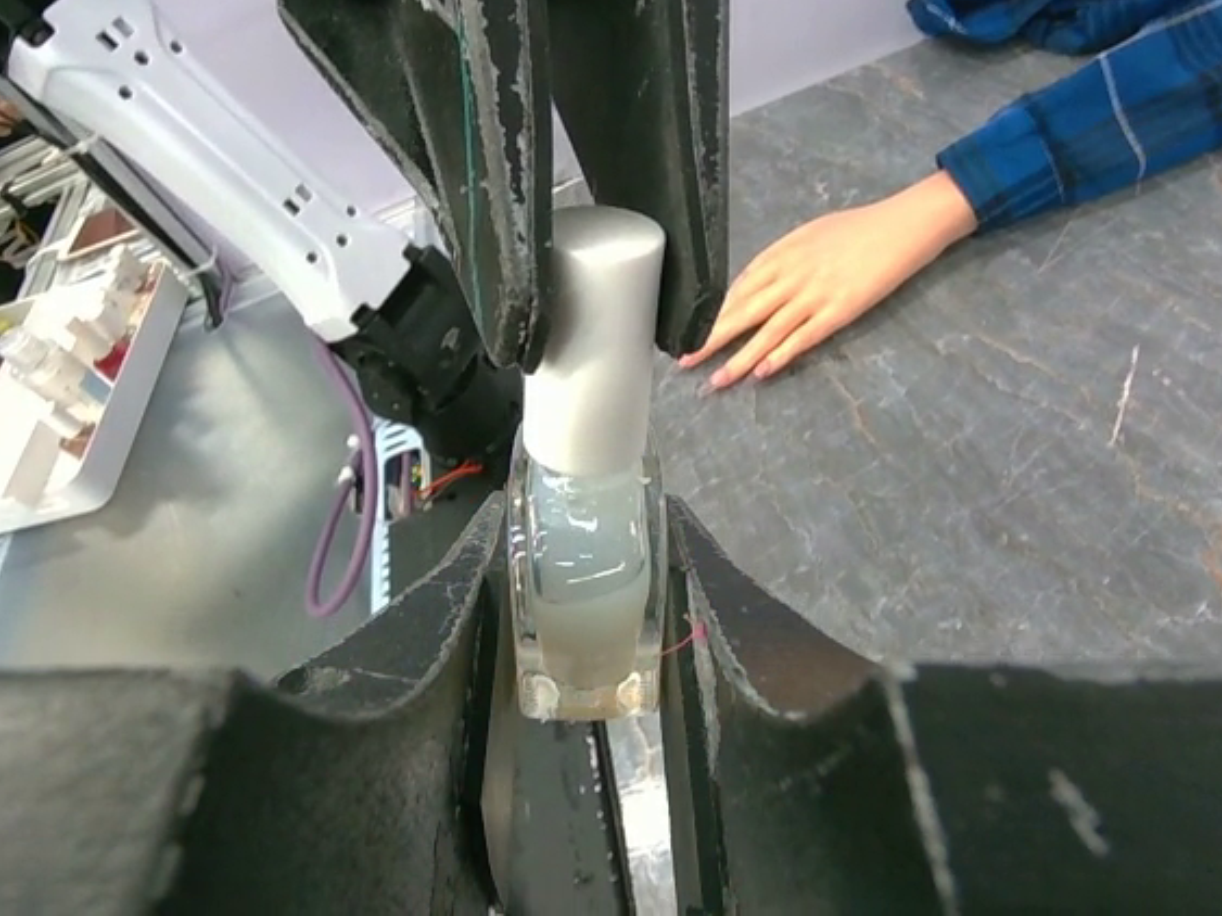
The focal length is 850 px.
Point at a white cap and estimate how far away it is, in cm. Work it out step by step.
Pixel: (587, 422)
Opposite edges: (580, 473), (605, 207)
Size in the image = sqrt((605 - 580)^2 + (473 - 207)^2) = 267 px
Real size: about 3.4 cm
Depth = focal length * real size / size in the image = 850 * 3.4 / 267 = 10.8 cm
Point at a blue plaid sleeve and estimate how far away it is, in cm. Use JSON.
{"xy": [1212, 70], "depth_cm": 49.1}
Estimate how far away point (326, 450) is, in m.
0.627
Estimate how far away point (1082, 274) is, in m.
0.499
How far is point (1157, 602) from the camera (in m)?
0.382
